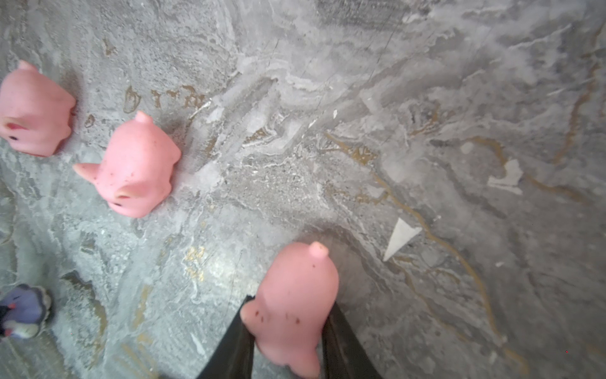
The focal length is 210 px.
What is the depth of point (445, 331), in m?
0.09
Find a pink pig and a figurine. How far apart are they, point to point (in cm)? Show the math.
Pink pig: pixel (131, 177), depth ≈ 10.0 cm
Figurine: pixel (285, 316), depth ≈ 7.2 cm
Gap in the image plane ≈ 8.6 cm
Depth gap = 10.0 − 7.2 = 2.8 cm
Straight-line distance = √(gap in the image plane² + depth gap²) = √(8.6² + 2.8²) = 9.0 cm
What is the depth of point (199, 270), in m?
0.11
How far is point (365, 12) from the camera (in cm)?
10.8
